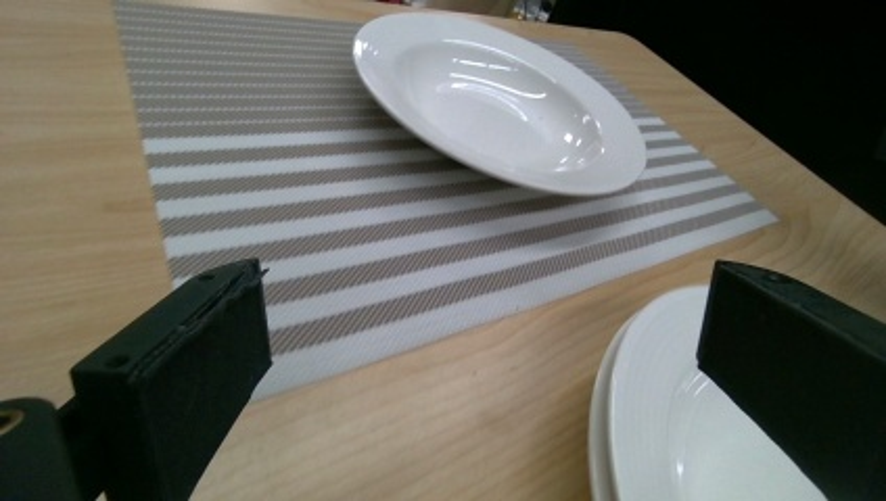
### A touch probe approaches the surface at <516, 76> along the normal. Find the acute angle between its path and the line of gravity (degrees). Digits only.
41

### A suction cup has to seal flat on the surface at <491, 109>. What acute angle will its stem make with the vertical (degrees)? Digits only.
3

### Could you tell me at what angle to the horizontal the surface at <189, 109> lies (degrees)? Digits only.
1

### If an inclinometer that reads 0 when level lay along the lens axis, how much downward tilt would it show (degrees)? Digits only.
44

